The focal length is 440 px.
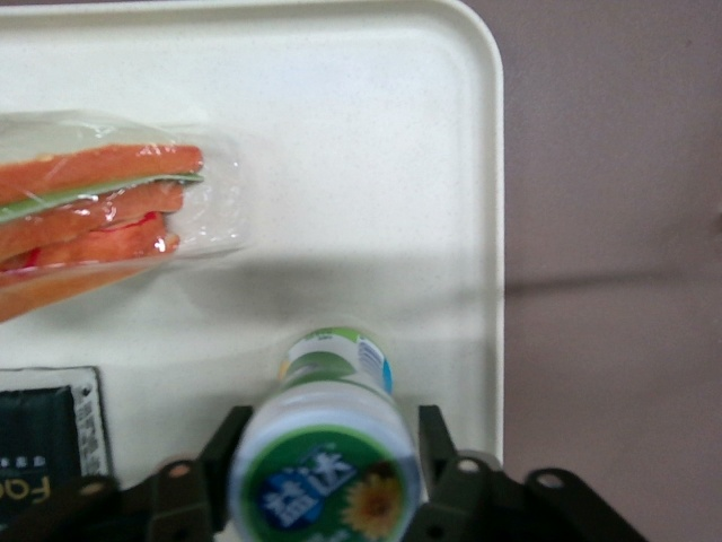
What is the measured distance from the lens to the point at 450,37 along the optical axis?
178 millimetres

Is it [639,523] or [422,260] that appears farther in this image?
[639,523]

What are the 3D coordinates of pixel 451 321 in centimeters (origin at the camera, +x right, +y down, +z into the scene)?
(3.9, 2.3, 19.8)

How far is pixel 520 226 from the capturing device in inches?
7.67

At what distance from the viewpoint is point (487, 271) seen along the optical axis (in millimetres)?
193

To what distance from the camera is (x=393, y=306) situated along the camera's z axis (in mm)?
197

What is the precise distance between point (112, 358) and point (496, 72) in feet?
0.69

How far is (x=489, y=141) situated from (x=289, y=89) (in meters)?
0.09

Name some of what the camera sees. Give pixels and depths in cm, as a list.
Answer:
- green gum (327, 452): 11.6 cm
- tray (372, 147): 18.6 cm

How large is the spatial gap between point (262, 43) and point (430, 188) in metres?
0.09

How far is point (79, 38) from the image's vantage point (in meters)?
0.18

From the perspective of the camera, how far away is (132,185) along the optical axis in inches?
6.07

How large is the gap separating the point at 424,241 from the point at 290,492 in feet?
0.38

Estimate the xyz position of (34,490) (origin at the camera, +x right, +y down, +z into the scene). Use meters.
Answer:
(-0.138, 0.091, 0.180)

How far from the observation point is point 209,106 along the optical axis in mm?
183

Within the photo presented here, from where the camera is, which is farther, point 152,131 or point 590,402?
point 590,402

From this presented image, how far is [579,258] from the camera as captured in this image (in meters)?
0.20

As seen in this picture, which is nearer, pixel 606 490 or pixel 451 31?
pixel 451 31
